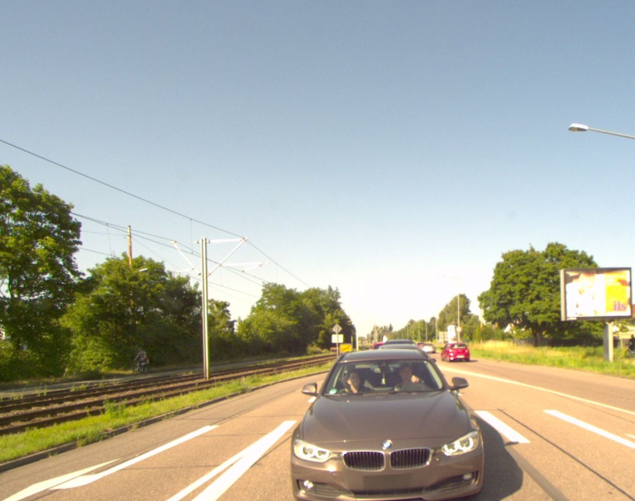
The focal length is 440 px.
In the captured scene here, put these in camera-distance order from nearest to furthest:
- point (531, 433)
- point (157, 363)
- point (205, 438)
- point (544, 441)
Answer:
point (544, 441) < point (531, 433) < point (205, 438) < point (157, 363)

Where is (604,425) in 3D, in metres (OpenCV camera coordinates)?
(5.42, 3.20, 7.12)

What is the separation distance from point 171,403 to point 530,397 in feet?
35.0

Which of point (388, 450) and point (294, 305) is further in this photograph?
point (294, 305)

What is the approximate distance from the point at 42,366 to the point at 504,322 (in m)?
59.1

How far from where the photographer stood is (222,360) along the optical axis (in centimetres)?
4802

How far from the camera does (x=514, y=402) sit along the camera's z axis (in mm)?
10491

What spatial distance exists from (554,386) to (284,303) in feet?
201

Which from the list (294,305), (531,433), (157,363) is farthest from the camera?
(294,305)

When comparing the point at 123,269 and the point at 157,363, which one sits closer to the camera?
the point at 123,269

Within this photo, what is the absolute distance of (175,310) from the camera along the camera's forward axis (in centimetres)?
4115

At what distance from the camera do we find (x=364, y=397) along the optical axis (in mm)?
6000

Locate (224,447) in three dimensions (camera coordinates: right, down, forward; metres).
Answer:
(-1.56, 3.35, 7.43)

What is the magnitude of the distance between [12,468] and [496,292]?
60694mm

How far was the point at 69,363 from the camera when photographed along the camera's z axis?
28.9 meters

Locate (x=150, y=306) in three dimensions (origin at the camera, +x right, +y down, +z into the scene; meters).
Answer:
(-11.55, 4.29, 34.22)

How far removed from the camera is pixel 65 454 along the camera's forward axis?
7.69 meters

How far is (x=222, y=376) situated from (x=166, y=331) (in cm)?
1400

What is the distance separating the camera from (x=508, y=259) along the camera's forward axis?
63.0 m

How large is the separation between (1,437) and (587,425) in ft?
39.1

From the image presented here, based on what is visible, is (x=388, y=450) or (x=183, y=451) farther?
(x=183, y=451)

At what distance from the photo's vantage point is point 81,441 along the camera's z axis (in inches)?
323

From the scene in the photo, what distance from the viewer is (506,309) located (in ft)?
190
